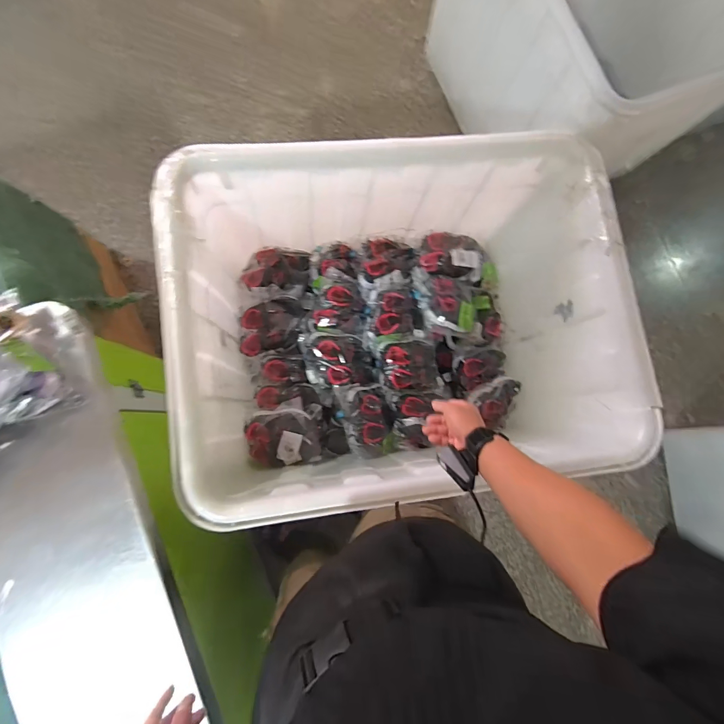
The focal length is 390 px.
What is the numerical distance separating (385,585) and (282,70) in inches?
67.28

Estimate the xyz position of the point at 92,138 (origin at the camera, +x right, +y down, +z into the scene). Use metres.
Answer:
(-0.997, -0.825, 1.428)

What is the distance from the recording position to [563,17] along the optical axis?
38.56 inches

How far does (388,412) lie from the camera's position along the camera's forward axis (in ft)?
3.603

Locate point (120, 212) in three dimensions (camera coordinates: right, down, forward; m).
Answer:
(-0.889, -0.549, 1.422)

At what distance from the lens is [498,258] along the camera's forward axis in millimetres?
1214

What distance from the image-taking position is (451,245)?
3.761 feet

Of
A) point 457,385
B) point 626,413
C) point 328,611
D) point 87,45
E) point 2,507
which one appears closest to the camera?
point 328,611

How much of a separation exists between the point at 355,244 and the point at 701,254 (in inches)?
60.56

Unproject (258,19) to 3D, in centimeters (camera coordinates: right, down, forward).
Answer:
(-42.0, -138.9, 156.9)

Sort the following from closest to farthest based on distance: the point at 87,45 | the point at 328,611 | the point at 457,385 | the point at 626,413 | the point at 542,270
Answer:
1. the point at 328,611
2. the point at 626,413
3. the point at 542,270
4. the point at 457,385
5. the point at 87,45

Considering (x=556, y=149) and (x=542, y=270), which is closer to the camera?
(x=556, y=149)

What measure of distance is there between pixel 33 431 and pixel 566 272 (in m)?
1.148

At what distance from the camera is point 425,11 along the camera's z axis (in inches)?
63.19

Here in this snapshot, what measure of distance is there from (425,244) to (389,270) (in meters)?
0.137

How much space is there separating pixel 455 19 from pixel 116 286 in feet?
4.836

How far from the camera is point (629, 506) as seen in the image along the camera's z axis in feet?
4.934

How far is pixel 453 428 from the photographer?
2.043ft

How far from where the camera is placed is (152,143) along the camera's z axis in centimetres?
144.8

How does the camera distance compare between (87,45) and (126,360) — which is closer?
(126,360)

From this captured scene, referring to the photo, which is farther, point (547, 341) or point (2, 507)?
point (547, 341)

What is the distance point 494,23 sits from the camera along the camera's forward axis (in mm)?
1182

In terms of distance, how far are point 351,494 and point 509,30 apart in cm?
138.0
